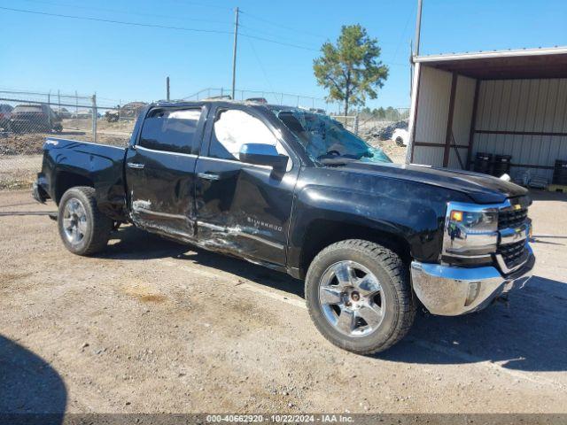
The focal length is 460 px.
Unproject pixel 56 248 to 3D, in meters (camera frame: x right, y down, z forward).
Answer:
(-2.98, 0.47, 6.11)

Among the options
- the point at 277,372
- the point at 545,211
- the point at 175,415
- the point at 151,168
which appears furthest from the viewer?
the point at 545,211

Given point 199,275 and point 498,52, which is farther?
point 498,52

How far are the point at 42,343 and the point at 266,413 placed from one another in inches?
74.2

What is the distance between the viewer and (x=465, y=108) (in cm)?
1770

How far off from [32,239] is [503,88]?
17.1 meters

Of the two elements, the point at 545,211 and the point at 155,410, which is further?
the point at 545,211

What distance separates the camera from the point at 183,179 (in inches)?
183

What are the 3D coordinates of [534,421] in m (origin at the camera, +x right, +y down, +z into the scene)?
(1.56, 1.29, 2.88)

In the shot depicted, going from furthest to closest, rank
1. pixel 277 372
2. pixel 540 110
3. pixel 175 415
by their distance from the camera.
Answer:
pixel 540 110, pixel 277 372, pixel 175 415

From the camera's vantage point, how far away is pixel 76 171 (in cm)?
569

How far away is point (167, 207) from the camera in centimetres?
486

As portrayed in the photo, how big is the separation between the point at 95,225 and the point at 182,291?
5.21ft

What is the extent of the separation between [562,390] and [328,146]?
8.93 ft

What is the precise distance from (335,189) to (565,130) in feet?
53.8

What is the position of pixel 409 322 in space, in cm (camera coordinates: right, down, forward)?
(93, 81, 341)

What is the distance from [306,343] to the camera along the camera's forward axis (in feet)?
12.4

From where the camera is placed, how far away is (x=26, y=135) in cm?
1923

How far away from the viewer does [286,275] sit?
5.42 m

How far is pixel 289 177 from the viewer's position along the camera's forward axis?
3.95 metres

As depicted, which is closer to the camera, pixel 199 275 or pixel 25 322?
pixel 25 322

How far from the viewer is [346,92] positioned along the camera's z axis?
38469 millimetres

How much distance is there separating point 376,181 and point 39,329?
2948 millimetres
